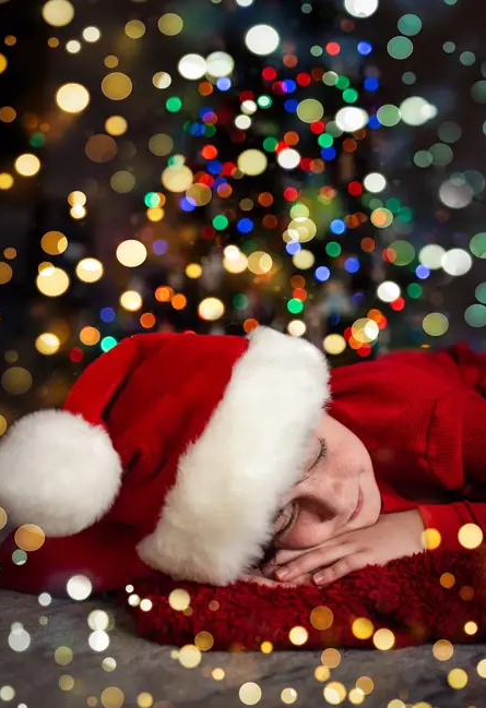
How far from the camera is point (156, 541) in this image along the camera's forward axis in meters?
0.73

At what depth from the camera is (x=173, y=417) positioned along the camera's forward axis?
0.77 m

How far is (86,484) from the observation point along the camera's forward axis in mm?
704

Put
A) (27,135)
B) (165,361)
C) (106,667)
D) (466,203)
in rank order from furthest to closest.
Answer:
1. (27,135)
2. (466,203)
3. (165,361)
4. (106,667)

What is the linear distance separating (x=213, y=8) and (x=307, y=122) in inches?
12.0

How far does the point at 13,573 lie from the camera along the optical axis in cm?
87

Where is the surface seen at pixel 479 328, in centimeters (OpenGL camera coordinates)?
(46, 5, -136)

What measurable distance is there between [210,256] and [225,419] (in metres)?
0.73

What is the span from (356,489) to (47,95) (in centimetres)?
122

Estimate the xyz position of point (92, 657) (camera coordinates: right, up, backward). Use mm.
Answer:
(-143, -288, -672)

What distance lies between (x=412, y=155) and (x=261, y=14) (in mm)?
402

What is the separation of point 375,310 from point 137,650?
0.89m

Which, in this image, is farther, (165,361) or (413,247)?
(413,247)

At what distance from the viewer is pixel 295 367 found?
81 cm

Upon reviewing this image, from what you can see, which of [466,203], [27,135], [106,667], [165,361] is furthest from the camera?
[27,135]

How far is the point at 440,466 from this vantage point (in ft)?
2.93

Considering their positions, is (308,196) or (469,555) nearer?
(469,555)

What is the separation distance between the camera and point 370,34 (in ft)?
4.46

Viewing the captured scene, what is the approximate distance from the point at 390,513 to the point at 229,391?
0.87 feet

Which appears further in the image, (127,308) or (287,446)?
(127,308)

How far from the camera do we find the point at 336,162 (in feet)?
4.52

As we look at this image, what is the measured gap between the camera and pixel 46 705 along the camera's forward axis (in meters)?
0.60

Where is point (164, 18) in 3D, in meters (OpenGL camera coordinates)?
(-0.16, 0.70, -1.47)
